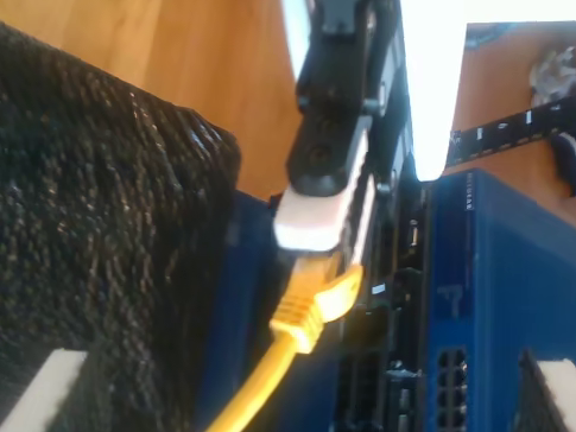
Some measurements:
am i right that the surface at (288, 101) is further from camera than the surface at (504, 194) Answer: yep
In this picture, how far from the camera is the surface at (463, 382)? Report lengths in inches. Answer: about 20.4 inches
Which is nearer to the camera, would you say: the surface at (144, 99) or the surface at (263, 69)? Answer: the surface at (144, 99)
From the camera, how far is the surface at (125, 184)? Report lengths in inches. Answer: about 23.7 inches
